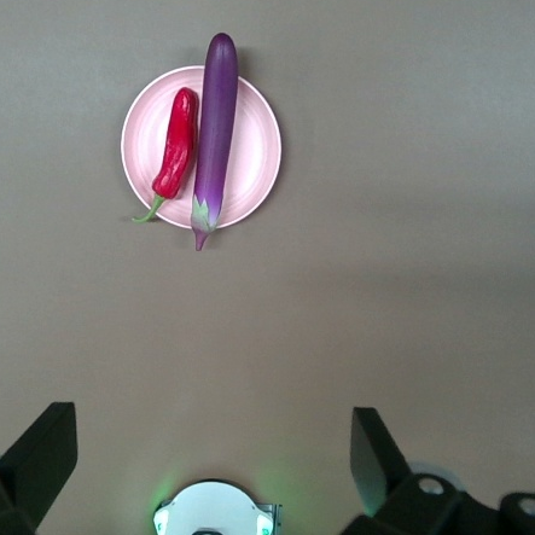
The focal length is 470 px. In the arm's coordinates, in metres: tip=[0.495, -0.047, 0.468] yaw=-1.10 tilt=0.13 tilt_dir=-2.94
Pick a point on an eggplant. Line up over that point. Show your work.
Eggplant: at (220, 76)
Spot straight below the gripper: (249, 227)
Offset right in the picture ~ -0.027 m
Offset up in the picture ~ 0.181 m
Picture right, in the arm's axes = (cos(yaw), sin(yaw)) = (cos(-1.10), sin(-1.10)) = (0.454, -0.891)
Picture up, in the arm's axes = (-sin(yaw), cos(yaw)) = (0.891, 0.454)
Move = offset right * picture right + offset up * picture up = -0.027 * (0.454, -0.891) + 0.181 * (0.891, 0.454) = (0.149, 0.106) m
Target = tip + move = (0.495, -0.047) + (0.149, 0.106) = (0.644, 0.059) m
Length of the move = sqrt(0.149**2 + 0.106**2) = 0.183 m
Already lined up (within 0.02 m)? 0.183 >= 0.02, so no
